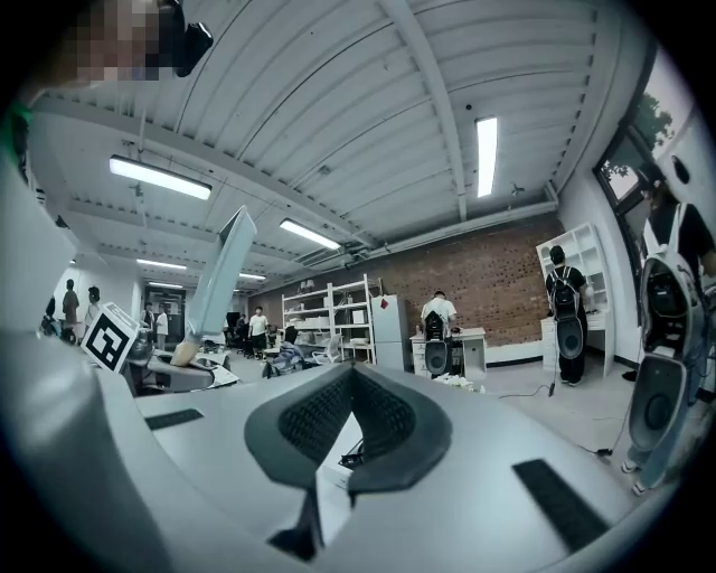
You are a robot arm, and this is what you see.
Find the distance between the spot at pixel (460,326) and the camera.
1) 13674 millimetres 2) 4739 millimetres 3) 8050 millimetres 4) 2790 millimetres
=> 4
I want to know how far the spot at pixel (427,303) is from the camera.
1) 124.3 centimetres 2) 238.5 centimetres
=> 2
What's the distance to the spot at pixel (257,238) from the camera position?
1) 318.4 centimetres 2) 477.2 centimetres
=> 1
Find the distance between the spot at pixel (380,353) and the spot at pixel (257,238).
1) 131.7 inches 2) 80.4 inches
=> 1
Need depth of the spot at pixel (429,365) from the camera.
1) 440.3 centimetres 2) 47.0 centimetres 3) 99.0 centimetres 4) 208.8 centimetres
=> 4
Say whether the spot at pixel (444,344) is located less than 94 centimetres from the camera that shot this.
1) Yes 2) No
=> 2
